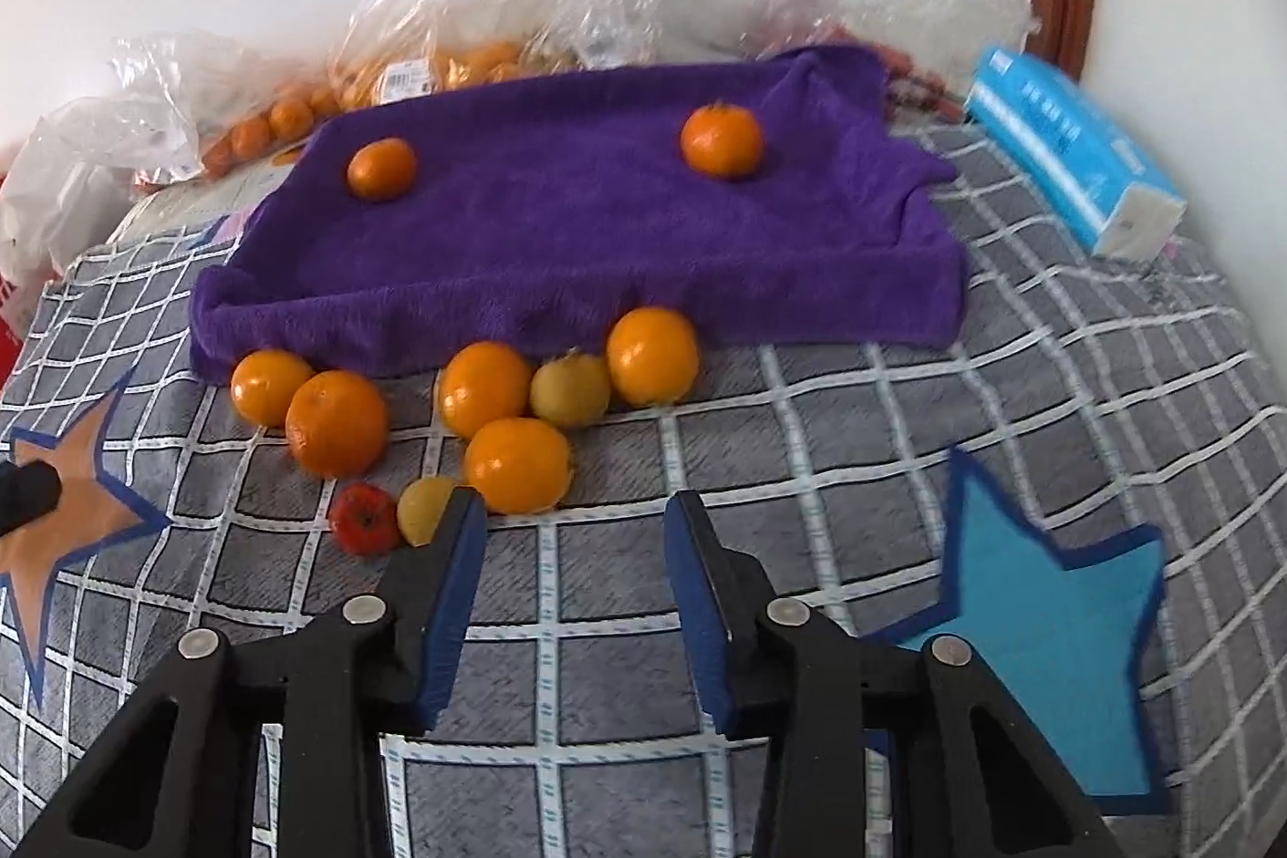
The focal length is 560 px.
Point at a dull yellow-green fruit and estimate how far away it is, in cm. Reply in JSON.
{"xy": [569, 388], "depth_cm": 18.8}
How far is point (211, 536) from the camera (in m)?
0.18
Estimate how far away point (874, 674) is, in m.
0.06
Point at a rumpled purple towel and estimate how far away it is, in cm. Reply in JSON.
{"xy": [562, 251], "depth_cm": 26.0}
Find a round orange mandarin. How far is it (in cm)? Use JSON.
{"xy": [517, 465], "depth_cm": 16.7}
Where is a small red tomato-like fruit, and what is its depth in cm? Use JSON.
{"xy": [364, 517], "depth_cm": 16.5}
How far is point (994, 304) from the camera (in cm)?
19.7
